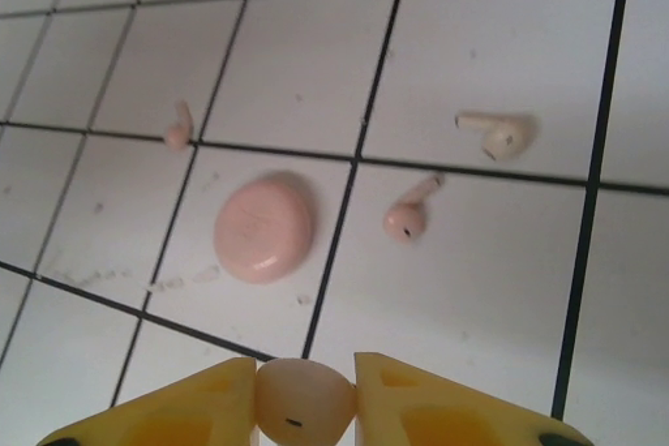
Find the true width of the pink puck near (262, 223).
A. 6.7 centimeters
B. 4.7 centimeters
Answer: B
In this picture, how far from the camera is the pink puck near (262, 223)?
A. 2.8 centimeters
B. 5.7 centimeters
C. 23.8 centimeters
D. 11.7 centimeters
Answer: C
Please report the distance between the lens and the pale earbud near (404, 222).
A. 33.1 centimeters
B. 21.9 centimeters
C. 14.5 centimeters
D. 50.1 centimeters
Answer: B
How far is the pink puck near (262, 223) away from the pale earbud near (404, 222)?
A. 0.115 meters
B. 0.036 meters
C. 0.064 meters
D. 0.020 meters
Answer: C
